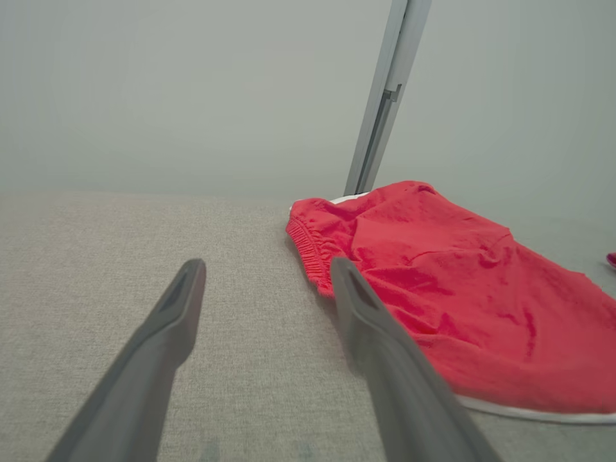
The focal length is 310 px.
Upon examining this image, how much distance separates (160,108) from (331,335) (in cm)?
54.9

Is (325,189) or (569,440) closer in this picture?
(569,440)

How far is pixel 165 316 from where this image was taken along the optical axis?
0.244 feet

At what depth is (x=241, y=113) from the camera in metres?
0.62

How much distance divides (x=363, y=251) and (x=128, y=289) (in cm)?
20.3

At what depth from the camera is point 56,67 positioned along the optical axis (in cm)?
49.7

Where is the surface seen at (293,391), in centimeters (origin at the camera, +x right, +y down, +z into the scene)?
(-0.9, 9.7, 18.6)

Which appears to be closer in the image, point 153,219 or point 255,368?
point 255,368

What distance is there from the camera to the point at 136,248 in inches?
10.76

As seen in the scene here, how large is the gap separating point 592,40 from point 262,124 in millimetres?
718

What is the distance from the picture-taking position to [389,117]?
708mm

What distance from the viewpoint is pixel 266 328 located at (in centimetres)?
22.0

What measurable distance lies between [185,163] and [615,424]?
2.230ft

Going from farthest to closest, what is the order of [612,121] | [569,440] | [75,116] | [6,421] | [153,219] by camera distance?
1. [612,121]
2. [75,116]
3. [153,219]
4. [569,440]
5. [6,421]

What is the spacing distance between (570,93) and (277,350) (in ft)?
2.99

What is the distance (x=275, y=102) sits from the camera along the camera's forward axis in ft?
2.05

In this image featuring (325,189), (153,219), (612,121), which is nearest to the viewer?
(153,219)

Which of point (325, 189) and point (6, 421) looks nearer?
point (6, 421)

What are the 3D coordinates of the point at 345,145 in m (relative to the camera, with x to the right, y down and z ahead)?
(0.080, -0.186, 0.710)

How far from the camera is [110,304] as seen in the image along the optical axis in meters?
0.21

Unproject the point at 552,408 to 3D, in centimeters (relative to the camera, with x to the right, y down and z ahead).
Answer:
(15.5, 11.3, 20.5)

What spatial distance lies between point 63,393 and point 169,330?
0.15 meters

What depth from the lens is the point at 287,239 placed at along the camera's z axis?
1.087 feet
